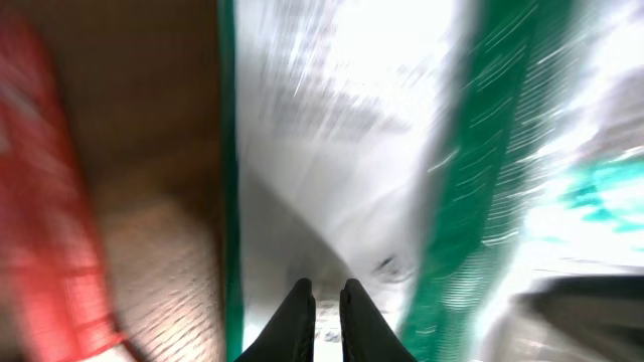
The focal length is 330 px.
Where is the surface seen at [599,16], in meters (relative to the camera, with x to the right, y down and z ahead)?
(0.125, -0.075, 0.147)

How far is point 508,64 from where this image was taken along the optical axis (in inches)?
5.71

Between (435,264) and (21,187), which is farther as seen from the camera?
(435,264)

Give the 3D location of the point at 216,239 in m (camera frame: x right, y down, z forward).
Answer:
(-0.045, 0.024, 0.135)

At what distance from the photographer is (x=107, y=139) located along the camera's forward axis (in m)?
0.115

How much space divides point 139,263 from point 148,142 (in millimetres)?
48

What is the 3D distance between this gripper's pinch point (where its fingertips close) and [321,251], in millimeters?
50

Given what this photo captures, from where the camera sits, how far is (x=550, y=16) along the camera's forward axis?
143mm

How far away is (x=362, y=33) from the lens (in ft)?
0.431

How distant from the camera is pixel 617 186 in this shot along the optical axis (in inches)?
6.44

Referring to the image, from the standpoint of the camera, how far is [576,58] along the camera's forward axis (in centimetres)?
15.0

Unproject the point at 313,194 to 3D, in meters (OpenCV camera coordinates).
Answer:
(-0.005, 0.006, 0.142)

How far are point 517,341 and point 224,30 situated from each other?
8.17 inches

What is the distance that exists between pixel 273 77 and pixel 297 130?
0.074ft

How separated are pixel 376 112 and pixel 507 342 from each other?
0.143m

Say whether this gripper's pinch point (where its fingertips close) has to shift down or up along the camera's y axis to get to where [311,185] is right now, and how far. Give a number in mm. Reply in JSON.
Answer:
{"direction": "up", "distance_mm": 32}

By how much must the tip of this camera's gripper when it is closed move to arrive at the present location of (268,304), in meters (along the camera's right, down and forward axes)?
(-0.024, 0.020, 0.048)

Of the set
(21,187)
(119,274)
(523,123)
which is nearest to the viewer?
(21,187)

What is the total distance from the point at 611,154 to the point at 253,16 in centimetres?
18.1

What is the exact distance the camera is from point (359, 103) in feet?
0.449

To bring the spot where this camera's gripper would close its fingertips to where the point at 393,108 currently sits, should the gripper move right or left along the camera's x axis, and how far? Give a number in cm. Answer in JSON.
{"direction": "right", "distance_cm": 3.1}

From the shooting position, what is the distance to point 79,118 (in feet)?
0.365

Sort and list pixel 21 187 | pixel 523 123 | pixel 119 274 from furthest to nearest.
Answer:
pixel 523 123 > pixel 119 274 > pixel 21 187

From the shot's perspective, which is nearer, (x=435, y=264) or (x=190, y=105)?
(x=190, y=105)

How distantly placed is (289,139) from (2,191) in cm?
9.5

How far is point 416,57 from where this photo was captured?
0.450ft
